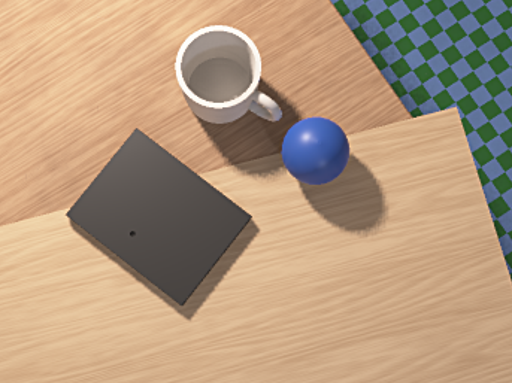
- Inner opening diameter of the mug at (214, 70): 0.068 metres
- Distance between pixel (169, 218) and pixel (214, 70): 0.156 metres
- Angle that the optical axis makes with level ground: 79 deg
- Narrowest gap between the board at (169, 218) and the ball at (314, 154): 0.054 metres
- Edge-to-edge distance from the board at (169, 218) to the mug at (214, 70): 0.047 metres
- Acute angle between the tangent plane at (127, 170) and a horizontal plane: 0 deg
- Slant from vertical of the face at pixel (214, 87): 90 deg
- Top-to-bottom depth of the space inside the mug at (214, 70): 0.059 metres
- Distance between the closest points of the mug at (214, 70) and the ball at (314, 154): 0.014 metres
